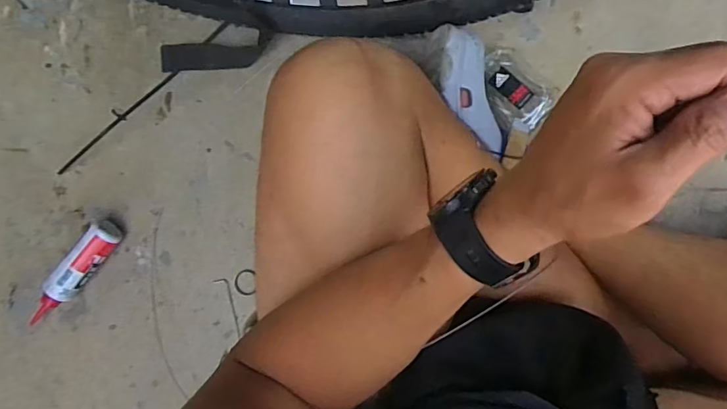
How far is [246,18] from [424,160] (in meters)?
0.337

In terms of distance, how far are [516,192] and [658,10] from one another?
0.468m

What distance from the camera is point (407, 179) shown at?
1.348 ft

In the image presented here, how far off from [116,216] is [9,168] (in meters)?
0.181

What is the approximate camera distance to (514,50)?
0.625m

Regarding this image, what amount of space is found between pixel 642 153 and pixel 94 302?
718 mm

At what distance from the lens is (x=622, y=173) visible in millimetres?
228

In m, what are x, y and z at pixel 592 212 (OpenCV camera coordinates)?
(0.109, 0.004, 0.244)

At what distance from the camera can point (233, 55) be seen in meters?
0.658

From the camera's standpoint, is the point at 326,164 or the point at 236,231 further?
the point at 236,231

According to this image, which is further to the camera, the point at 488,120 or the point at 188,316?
the point at 188,316

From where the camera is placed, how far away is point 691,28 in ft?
1.936

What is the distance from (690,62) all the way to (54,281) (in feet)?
2.415

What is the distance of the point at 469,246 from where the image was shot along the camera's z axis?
29.2 cm

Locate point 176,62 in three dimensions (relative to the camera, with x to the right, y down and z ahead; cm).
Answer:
(-25.7, -19.4, 70.5)

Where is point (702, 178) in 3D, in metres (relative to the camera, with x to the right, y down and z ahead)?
(0.388, -0.030, 0.588)

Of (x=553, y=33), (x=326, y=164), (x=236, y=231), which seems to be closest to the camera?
(x=326, y=164)

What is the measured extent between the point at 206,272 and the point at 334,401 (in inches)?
15.01

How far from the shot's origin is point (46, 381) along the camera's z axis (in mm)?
763

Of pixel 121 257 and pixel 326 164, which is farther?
pixel 121 257

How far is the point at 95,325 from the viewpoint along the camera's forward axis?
713mm

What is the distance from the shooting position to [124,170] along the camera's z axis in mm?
721

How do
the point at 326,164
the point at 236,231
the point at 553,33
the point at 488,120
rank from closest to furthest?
the point at 326,164 → the point at 488,120 → the point at 553,33 → the point at 236,231
